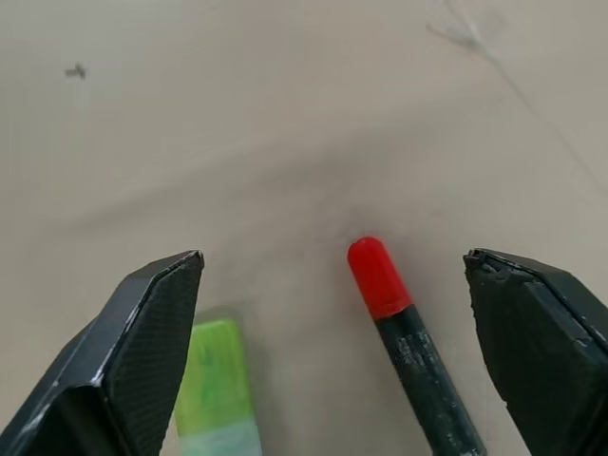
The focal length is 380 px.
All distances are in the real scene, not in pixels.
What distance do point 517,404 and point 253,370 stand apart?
7.4cm

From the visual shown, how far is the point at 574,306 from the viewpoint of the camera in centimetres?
6.4

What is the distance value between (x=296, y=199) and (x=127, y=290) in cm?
8.1

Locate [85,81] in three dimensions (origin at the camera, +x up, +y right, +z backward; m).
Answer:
(0.058, -0.084, -0.146)

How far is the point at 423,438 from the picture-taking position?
0.393 ft

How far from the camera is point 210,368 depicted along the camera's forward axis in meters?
0.113

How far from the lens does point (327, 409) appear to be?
11.8cm

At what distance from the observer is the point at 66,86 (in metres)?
0.144

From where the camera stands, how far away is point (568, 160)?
6.52 inches

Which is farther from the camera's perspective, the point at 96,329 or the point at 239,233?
the point at 239,233

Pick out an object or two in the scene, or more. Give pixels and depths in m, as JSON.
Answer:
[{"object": "green marker", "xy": [218, 389], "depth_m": 0.111}, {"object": "red marker", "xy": [403, 332], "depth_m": 0.121}]

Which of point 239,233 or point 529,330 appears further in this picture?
point 239,233

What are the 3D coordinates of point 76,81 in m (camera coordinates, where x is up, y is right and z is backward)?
(0.058, -0.087, -0.145)

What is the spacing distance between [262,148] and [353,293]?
2.56 inches

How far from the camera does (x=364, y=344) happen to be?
127 millimetres

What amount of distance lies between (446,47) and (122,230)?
0.554 feet

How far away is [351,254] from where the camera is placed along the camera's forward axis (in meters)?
0.132

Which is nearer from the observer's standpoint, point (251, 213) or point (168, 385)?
point (168, 385)
